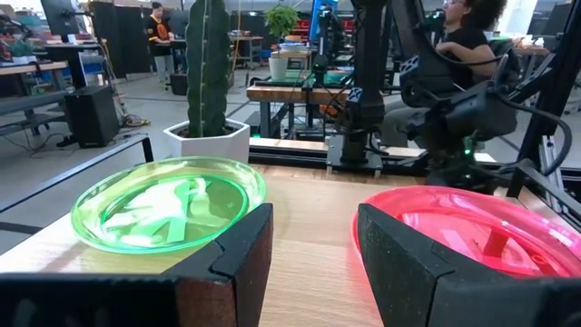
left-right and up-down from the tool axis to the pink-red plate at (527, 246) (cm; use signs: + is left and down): (-15.9, 7.1)
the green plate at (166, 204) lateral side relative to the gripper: left
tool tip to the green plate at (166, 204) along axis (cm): 15.1
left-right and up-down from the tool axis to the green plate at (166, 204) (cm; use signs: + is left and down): (13.0, 7.4)
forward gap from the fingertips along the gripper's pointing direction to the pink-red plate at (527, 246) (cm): 8.1
